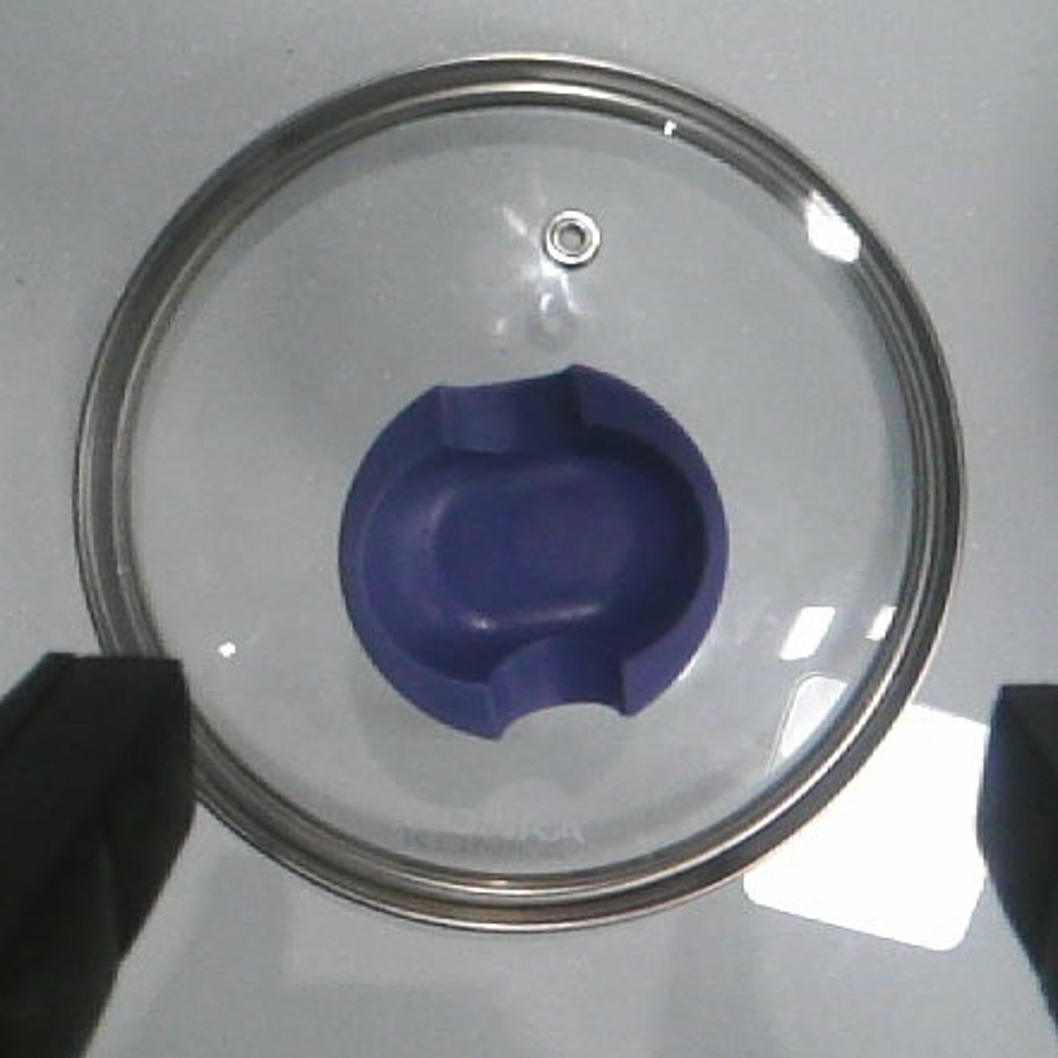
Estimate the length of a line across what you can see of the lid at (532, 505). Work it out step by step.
Real size: about 17.7 cm
Edges: (283, 122), (759, 854)
Size in the image = sqrt((759 - 283)^2 + (854 - 122)^2) = 873 px
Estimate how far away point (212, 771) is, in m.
0.237
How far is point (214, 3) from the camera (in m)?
0.229
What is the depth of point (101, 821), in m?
0.085
